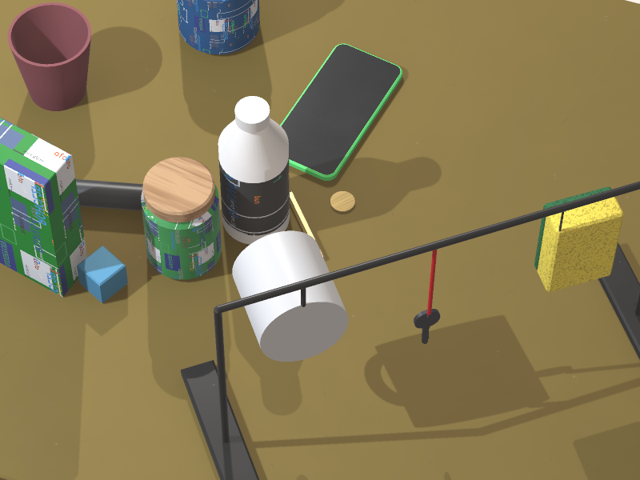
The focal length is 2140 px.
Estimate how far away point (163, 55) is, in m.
2.069
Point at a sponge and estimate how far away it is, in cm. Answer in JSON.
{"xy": [578, 242], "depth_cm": 175.1}
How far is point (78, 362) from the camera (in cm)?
187.3
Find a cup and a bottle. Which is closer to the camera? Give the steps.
Cup: at (52, 54), depth ≈ 204.3 cm
Bottle: at (254, 173), depth ≈ 185.3 cm
Depths: 185.3 < 204.3
Answer: bottle
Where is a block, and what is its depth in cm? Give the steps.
Position in the image: (102, 274)
Endpoints: (88, 257), (116, 292)
Size in the image = sqrt((116 - 88)^2 + (292 - 257)^2) = 45 px
Real size ≈ 4.0 cm
Depth = focal length * real size / size in the image = 2140 * 4.0 / 45 = 190.2 cm
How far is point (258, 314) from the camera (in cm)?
170.3
